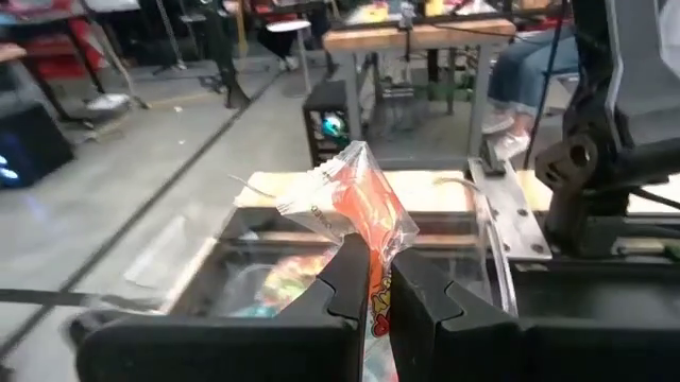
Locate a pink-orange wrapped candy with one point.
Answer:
(364, 210)

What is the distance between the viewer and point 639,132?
23.4cm

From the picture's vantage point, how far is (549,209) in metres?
0.333

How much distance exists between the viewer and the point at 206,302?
0.327 meters

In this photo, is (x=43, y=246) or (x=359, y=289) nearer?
(x=359, y=289)

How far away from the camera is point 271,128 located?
292.5 centimetres

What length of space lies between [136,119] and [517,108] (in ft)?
11.595

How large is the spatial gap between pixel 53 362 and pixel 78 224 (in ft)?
3.395

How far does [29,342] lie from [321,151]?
1.535m

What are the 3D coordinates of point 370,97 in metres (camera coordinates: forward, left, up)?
(2.442, -0.190, 0.690)

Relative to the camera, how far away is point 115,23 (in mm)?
4095

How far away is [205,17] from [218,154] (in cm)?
148.6

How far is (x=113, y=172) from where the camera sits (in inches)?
101.05

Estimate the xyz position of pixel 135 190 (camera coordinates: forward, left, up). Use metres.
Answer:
(2.306, 1.403, 0.026)

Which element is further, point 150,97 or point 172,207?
point 150,97

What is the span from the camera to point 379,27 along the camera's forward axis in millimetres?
1483

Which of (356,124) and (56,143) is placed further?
(56,143)

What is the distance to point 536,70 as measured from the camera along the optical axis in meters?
1.749
